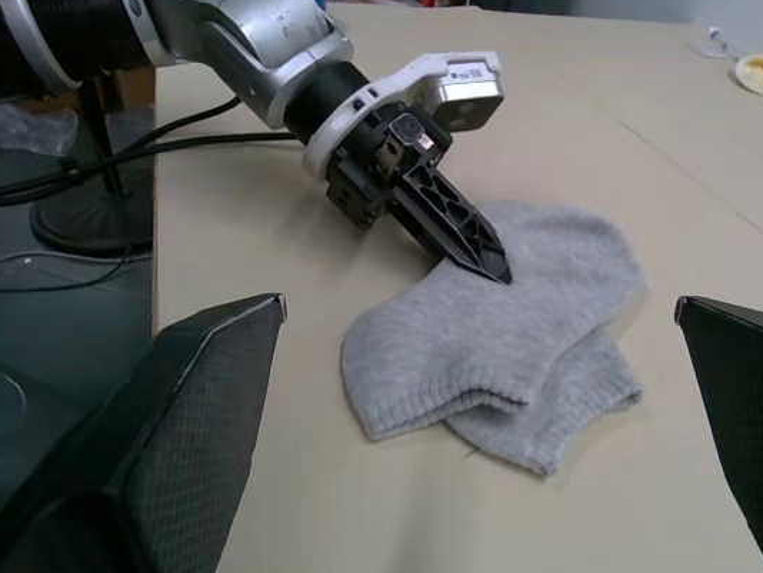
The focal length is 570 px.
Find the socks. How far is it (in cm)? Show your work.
Pixel: (479, 342)
Endpoints: (434, 268), (581, 430)
Apparent size = √((581 − 434)² + (430 − 268)²) = 219 px
Actual size ≈ 9.8 cm
Distance = focal length × actual size ÷ apparent size = 570 × 9.8 ÷ 219 = 25.5 cm
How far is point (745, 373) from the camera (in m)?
0.082
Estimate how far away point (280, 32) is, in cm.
25.5
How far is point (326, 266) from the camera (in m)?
0.291
